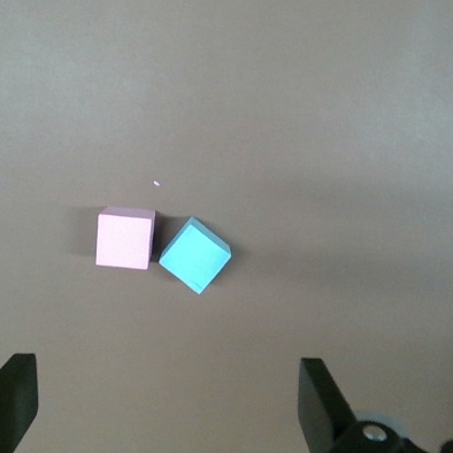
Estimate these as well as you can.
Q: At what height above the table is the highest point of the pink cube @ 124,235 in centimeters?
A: ~5.2 cm
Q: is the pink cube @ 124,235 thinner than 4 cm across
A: No
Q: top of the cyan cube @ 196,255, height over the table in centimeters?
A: ~5.8 cm
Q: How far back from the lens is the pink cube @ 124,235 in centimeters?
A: ~51.8 cm
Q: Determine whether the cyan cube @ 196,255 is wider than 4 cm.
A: Yes
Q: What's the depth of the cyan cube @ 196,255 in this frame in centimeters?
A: ~51.7 cm
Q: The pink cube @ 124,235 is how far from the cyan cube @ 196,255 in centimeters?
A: ~8.6 cm
